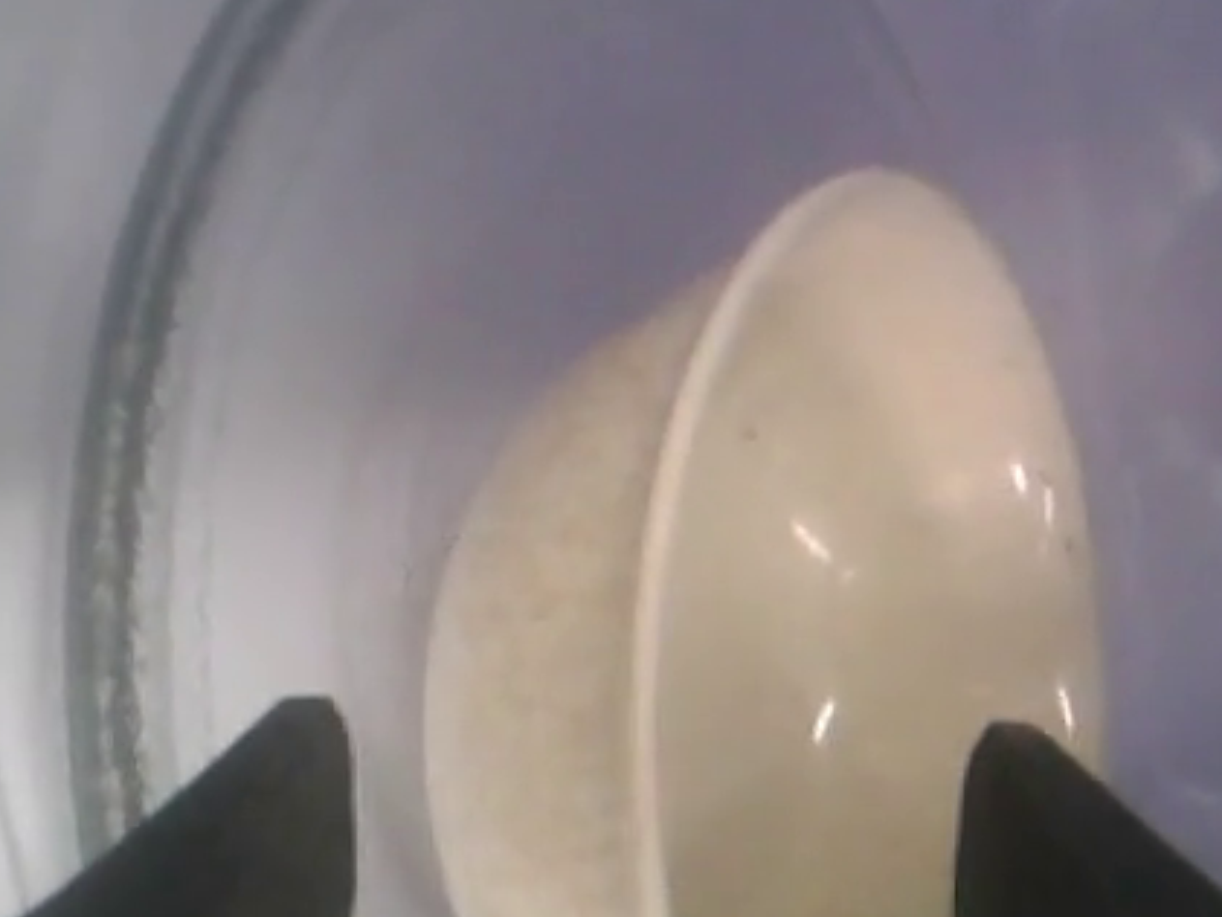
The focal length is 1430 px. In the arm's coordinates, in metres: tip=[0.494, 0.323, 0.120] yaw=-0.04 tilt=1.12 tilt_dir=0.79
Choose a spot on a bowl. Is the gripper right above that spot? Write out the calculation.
Bowl: at (764, 561)
Spot straight below the gripper: (604, 874)
Gap right in the image ≈ 0.054 m
Gap up in the image ≈ 0.046 m
Image right, in the arm's axes = (cos(yaw), sin(yaw)) = (cos(-0.04), sin(-0.04)) = (0.999, -0.040)
Image up, in the arm's axes = (-sin(yaw), cos(yaw)) = (0.040, 0.999)
Move = gap right × image right + gap up × image up = 0.054 × (0.999, -0.040) + 0.046 × (0.040, 0.999) = (0.056, 0.044) m
Goal = tip + move = (0.494, 0.323) + (0.056, 0.044) = (0.550, 0.367) m
Distance to move = √(0.056² + 0.044²) = 0.071 m
Lined up (within 0.02 m)? 0.071 ≥ 0.02, so no
